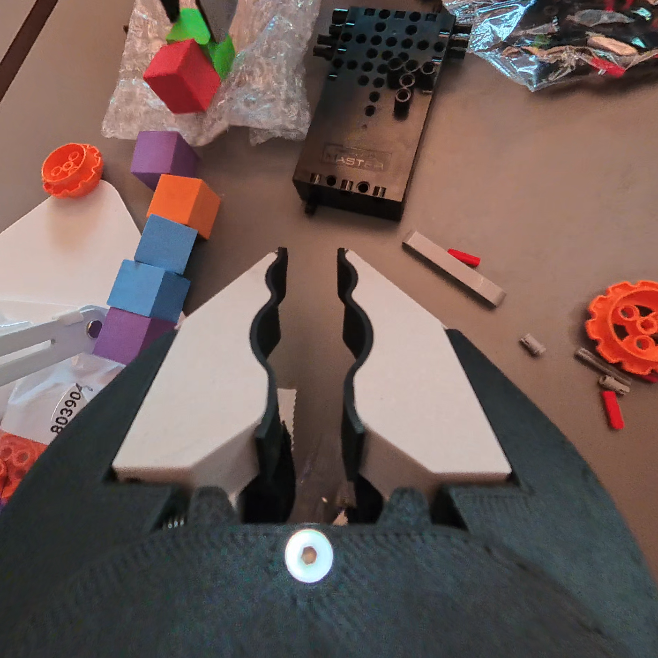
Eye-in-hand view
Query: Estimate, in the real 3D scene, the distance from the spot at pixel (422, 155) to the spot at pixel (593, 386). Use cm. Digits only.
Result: 13.9
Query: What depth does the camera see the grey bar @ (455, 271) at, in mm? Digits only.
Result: 185
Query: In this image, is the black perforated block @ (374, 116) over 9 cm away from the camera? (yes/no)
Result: yes
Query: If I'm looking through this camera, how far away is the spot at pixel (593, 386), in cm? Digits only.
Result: 17.8
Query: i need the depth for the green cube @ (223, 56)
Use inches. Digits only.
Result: 7.6
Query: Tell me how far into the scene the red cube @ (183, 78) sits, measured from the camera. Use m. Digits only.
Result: 0.176
